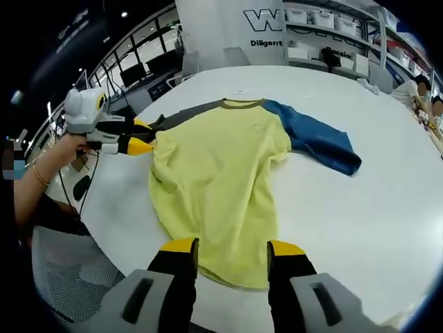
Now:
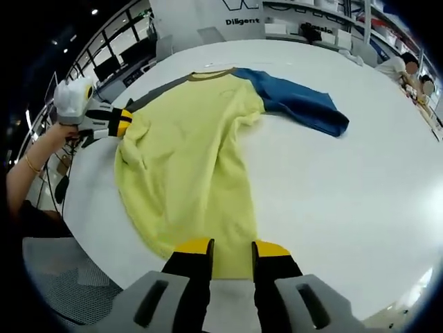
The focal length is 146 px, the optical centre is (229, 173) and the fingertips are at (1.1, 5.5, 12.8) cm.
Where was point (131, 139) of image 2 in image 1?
[159, 159]
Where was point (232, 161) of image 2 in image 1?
[263, 195]
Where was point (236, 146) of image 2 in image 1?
[267, 182]
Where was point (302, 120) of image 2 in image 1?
[321, 159]
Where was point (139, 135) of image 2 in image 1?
[166, 157]
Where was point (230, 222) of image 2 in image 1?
[259, 244]
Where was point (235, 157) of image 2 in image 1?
[266, 191]
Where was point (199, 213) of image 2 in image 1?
[234, 237]
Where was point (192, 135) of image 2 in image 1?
[227, 165]
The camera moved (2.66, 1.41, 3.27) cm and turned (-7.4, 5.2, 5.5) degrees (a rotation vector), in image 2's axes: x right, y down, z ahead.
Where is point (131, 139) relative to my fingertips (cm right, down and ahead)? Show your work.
Match in image 1: (159, 159)
Lens distortion: too large to triangulate
Depth by eye ≈ 20.3 cm
Right of the camera ≈ -16.6 cm
Down from the camera ≈ -5.9 cm
Offset = (right, down, depth) - fingertips = (-16.6, -5.9, 20.3) - (1.1, 5.5, 12.8) = (-17.7, -11.4, 7.5) cm
Would the fingertips close on that exact spot? no
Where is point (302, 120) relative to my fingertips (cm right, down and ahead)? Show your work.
Match in image 1: (321, 159)
Lens distortion: too large to triangulate
Depth by eye ≈ 18.3 cm
Right of the camera ≈ 10.5 cm
Down from the camera ≈ -7.7 cm
Offset = (right, down, depth) - fingertips = (10.5, -7.7, 18.3) - (1.1, 5.5, 12.8) = (9.4, -13.2, 5.5) cm
Would the fingertips close on that exact spot? no
